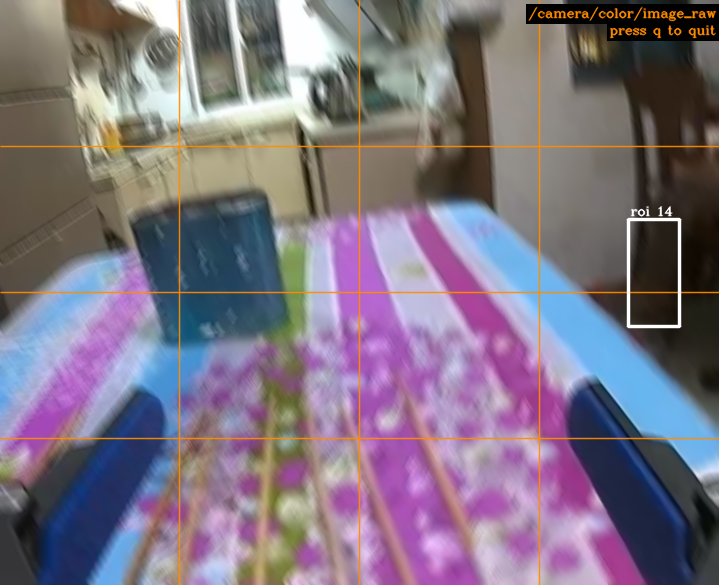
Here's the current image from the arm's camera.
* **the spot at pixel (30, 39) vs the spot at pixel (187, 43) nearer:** the spot at pixel (30, 39)
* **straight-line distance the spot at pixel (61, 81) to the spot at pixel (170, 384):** 119 centimeters
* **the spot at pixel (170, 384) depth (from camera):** 43 centimeters
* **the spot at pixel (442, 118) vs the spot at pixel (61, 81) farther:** the spot at pixel (442, 118)
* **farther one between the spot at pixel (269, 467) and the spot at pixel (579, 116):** the spot at pixel (579, 116)
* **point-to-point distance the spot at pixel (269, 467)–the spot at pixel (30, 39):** 127 centimeters
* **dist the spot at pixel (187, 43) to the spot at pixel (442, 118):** 259 centimeters
